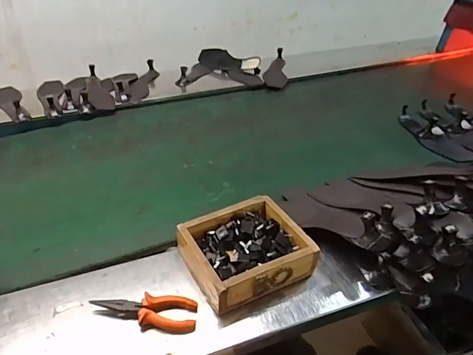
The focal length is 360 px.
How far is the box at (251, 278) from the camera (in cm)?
59.6
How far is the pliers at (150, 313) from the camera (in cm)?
53.1
